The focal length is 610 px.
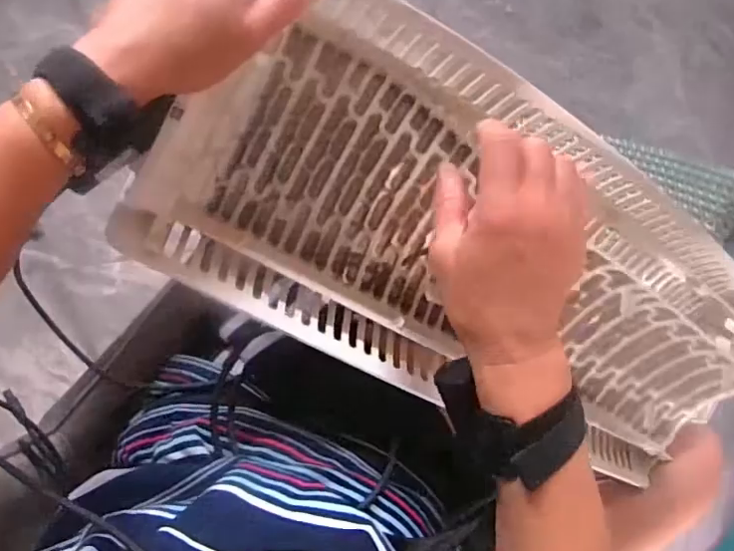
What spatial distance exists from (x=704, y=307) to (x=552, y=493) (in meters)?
0.322

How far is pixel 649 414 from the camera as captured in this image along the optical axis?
0.487 m

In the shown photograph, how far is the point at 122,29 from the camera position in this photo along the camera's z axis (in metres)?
0.268

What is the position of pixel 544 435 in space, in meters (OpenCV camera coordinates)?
(0.099, 0.084, 0.314)

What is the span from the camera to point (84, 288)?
95.4 centimetres

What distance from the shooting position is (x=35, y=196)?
10.35 inches

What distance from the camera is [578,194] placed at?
0.333m

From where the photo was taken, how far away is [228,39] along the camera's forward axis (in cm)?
28.3

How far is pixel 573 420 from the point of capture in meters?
0.323

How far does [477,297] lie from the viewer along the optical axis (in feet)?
1.054

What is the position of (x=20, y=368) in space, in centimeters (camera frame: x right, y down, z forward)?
(-60.3, 17.5, 95.1)

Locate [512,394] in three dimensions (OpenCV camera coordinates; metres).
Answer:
(0.081, 0.064, 0.323)

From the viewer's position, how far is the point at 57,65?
0.255 metres

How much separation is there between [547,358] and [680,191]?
1.328 ft
